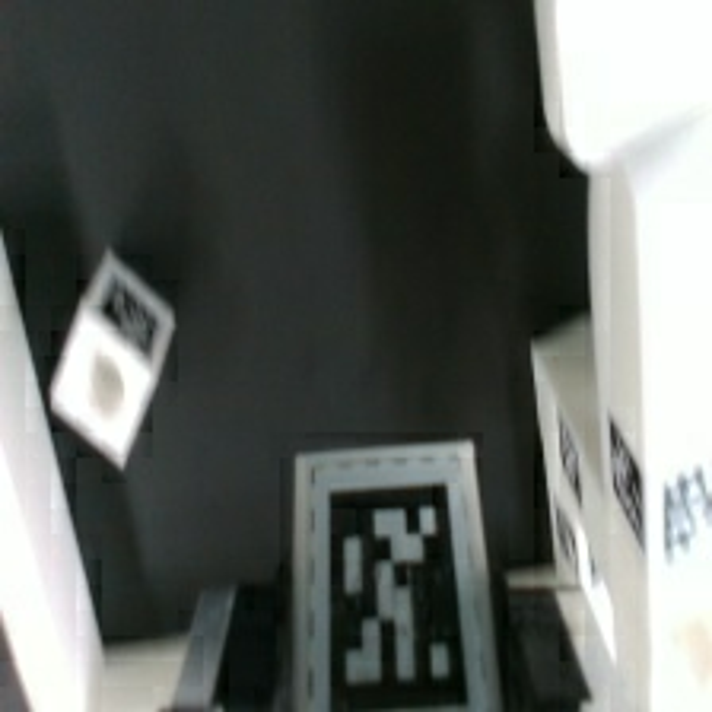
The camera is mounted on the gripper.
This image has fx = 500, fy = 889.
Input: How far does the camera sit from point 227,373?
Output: 23.5 centimeters
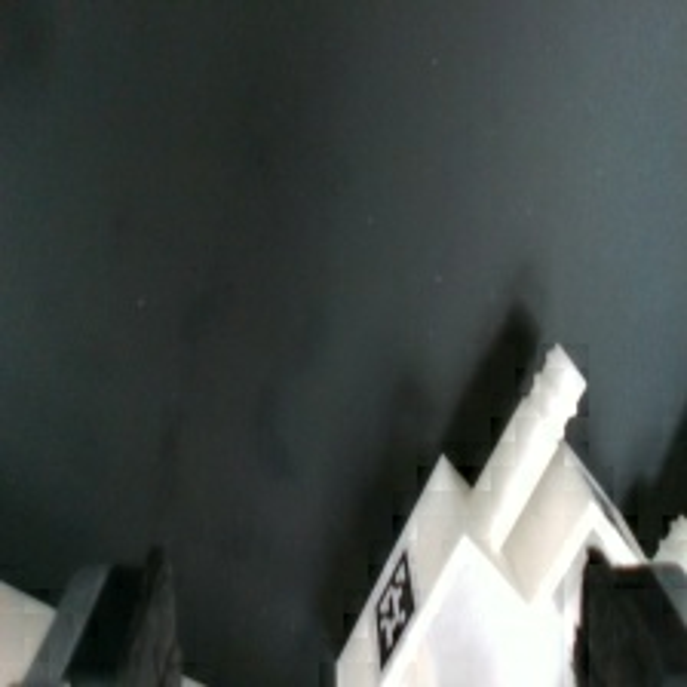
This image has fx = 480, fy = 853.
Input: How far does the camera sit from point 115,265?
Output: 16.7 centimeters
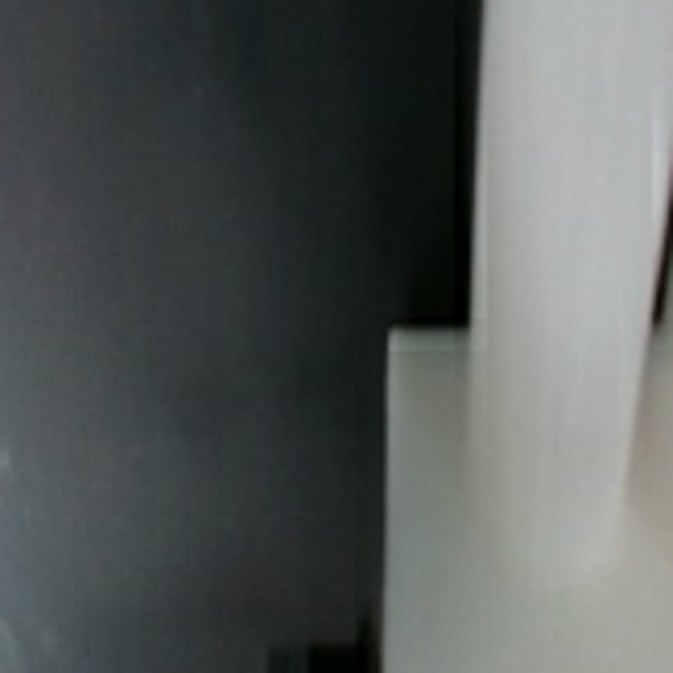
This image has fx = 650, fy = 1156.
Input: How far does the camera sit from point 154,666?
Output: 10.8 centimeters
